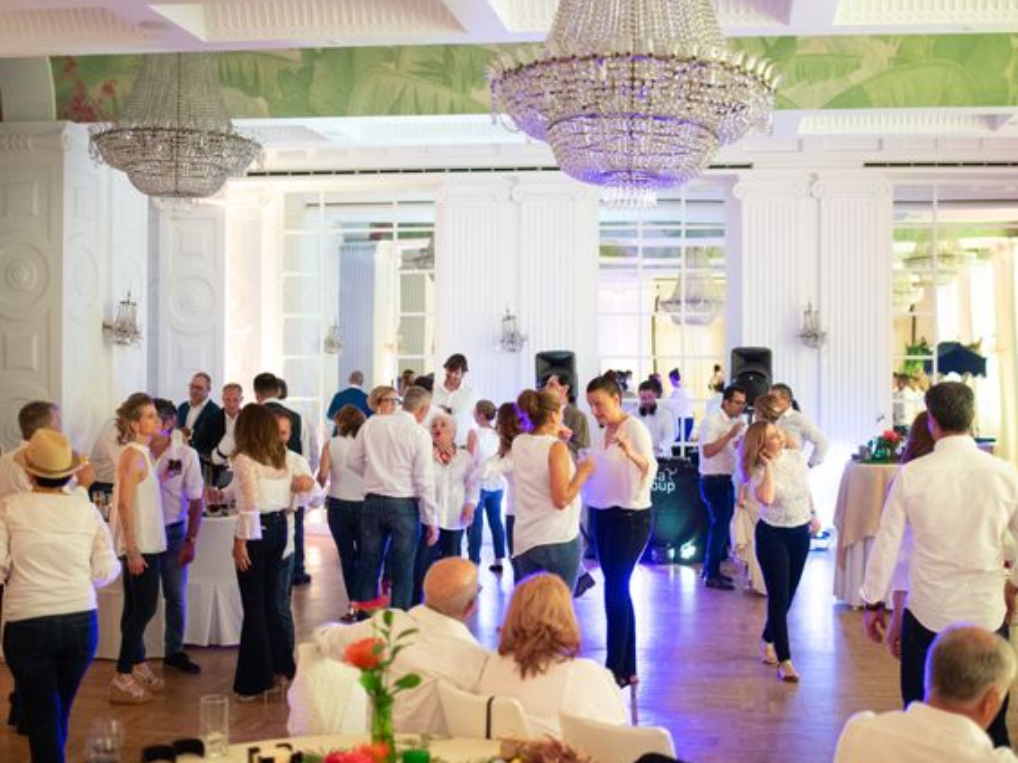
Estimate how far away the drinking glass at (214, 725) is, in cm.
339.1
